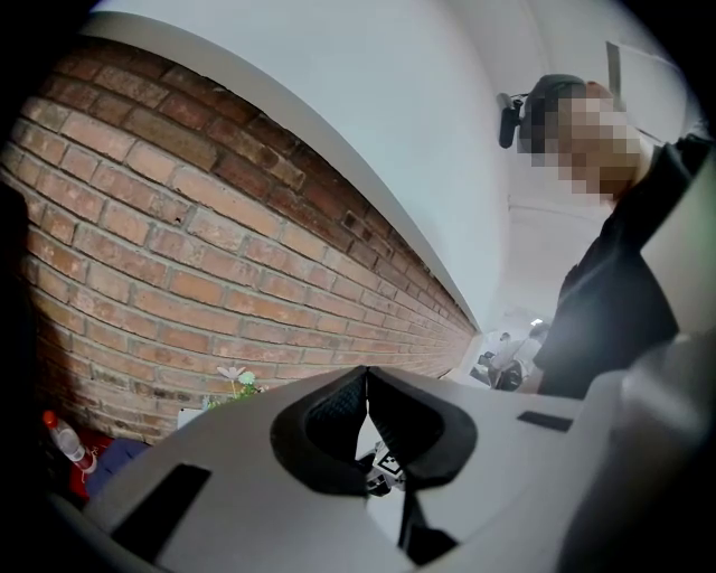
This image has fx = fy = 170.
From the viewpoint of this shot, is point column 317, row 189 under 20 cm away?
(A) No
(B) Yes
A

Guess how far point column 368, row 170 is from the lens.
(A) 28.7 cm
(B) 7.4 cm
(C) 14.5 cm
A

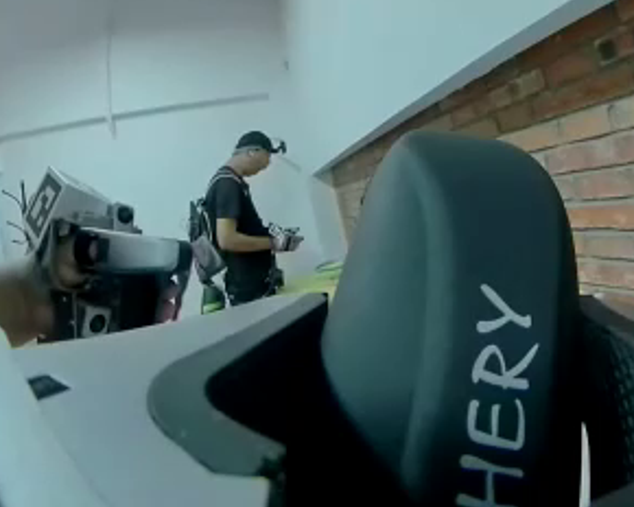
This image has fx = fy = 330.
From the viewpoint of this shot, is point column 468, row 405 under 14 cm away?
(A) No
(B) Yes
B

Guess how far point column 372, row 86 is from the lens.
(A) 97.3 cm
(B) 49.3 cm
A

